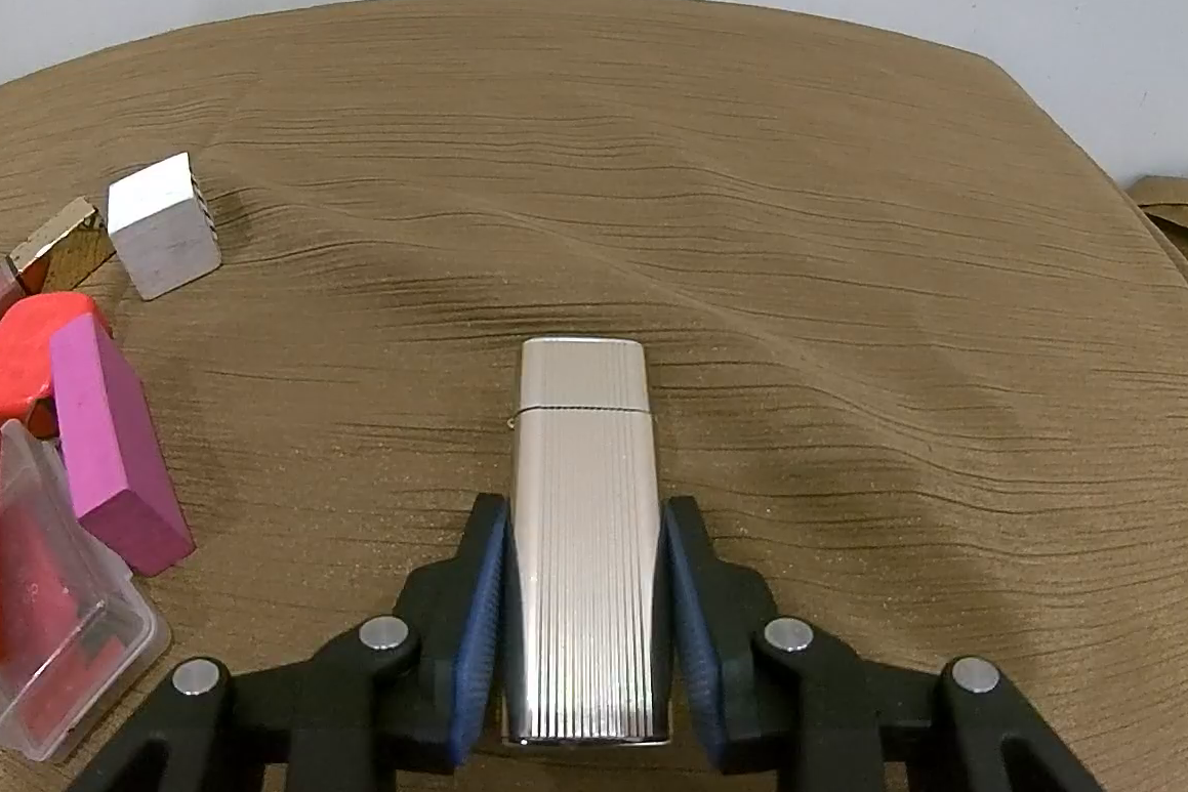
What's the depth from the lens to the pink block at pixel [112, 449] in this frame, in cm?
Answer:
10.3 centimeters.
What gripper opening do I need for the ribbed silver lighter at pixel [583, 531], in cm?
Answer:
2.6 centimeters.
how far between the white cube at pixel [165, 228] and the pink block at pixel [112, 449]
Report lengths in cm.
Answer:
8.6 centimeters.
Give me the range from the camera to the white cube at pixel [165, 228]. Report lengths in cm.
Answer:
16.1 centimeters.
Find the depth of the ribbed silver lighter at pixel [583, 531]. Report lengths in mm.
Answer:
108 millimeters.
